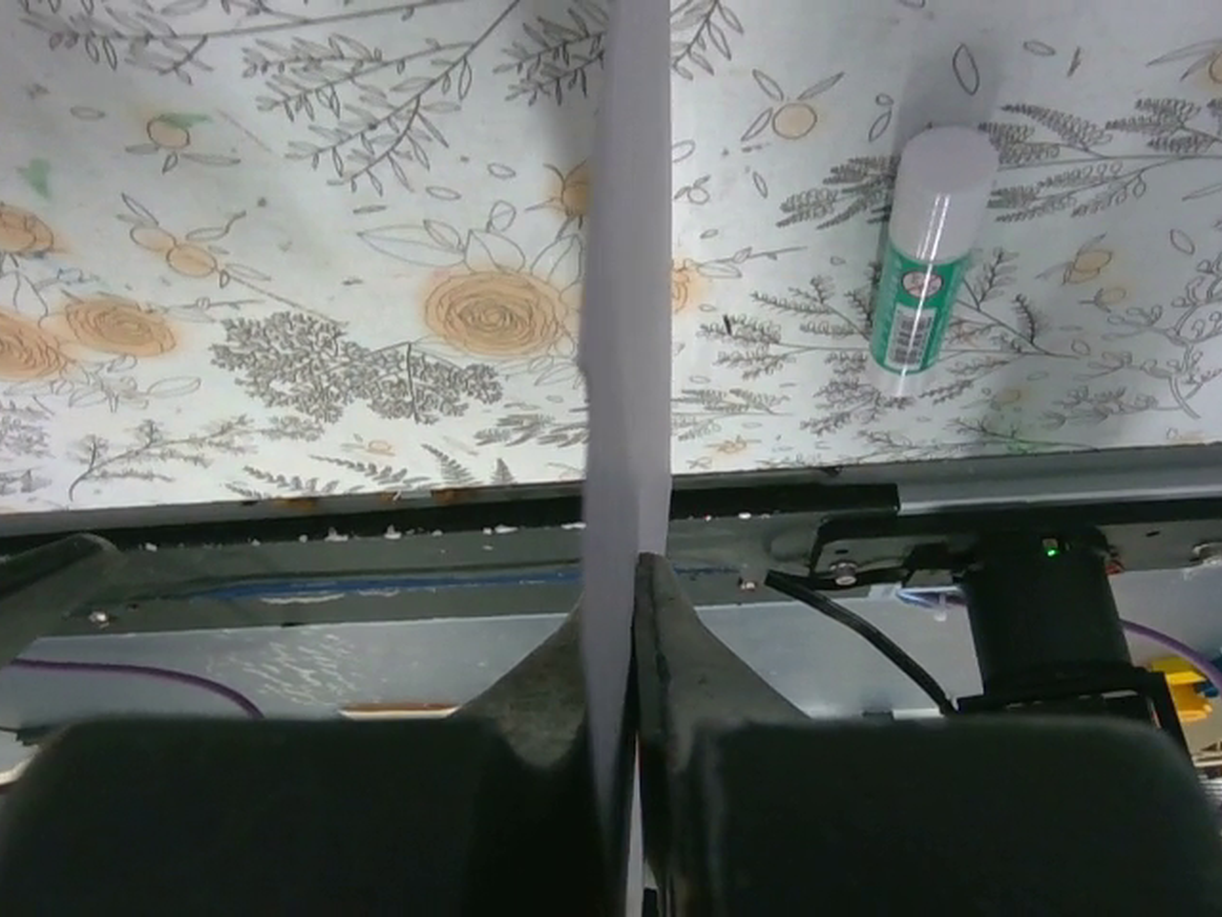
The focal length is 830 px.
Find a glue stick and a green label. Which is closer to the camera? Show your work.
Glue stick: at (949, 157), depth ~ 17.3 cm
Green label: at (915, 291), depth ~ 19.8 cm
Compare the depths: 17.3 < 19.8
Closer to the camera: glue stick
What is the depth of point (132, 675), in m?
0.555
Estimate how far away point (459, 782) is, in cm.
3.3
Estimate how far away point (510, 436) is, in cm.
29.5
